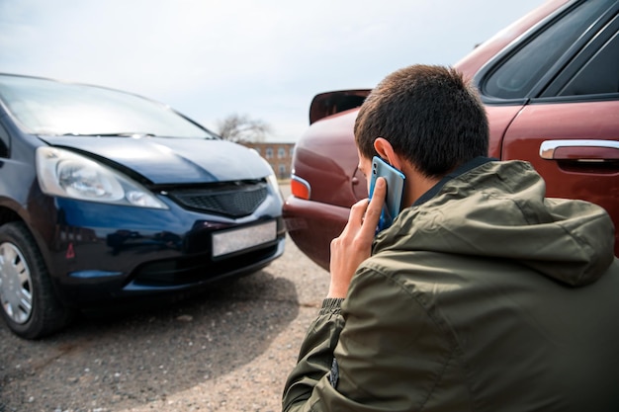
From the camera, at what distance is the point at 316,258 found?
2061 mm

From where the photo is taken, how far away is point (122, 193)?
2.04 meters

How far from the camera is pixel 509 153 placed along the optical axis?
4.41ft

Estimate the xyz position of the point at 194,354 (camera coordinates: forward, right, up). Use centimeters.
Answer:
(203, -58, -75)

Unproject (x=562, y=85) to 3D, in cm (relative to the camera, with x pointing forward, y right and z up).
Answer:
(137, 86, 41)

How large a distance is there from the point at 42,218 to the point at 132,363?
0.84 m

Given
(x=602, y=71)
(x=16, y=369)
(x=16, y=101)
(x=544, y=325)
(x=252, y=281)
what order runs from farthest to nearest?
(x=252, y=281) → (x=16, y=101) → (x=16, y=369) → (x=602, y=71) → (x=544, y=325)

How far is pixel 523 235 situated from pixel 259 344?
1748 millimetres

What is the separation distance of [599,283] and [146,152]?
2191 millimetres

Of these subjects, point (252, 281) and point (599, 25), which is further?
point (252, 281)

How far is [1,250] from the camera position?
2270mm

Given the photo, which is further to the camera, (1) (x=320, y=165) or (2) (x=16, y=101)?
(2) (x=16, y=101)

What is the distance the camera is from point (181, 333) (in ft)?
7.34

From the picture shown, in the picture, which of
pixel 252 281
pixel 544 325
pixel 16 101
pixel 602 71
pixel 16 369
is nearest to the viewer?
pixel 544 325

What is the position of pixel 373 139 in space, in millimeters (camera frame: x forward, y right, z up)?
(1002, 159, 166)

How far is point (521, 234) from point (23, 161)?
91.9 inches

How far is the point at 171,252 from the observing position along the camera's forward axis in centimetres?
207

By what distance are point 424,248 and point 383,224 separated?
1.16ft

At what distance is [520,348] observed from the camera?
0.65m

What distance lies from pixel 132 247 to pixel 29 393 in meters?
0.73

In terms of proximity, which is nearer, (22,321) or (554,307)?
(554,307)

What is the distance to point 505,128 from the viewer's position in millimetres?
1375

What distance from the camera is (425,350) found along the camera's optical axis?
25.6 inches
